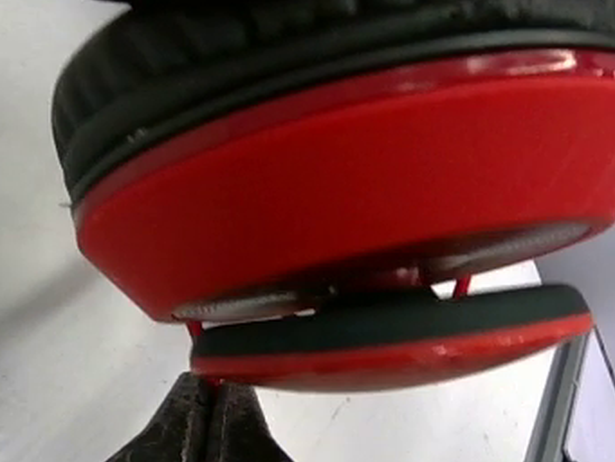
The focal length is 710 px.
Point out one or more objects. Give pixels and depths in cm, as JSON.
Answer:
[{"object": "ear cups", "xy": [385, 181], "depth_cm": 7.4}]

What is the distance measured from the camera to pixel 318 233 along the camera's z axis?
0.252 ft

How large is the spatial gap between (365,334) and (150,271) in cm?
2.7

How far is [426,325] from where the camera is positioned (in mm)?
82

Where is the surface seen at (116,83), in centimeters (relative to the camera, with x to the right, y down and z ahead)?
(-2.1, -1.6, 7.9)

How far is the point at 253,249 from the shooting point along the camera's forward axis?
79 mm

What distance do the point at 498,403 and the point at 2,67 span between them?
37.0cm

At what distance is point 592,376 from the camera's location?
2.182 ft

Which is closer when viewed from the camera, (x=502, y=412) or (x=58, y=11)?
(x=58, y=11)

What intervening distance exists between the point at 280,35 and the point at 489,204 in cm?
2.8

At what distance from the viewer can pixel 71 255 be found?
0.21 m

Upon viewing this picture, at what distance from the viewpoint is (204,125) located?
75mm

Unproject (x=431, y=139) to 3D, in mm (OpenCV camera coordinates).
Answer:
(12, -9, 73)

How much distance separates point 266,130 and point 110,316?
15.8 cm

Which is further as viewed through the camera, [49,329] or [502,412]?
[502,412]

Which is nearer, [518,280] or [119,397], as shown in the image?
[119,397]

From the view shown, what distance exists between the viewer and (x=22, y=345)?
18.5 centimetres

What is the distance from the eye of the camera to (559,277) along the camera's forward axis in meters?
0.69
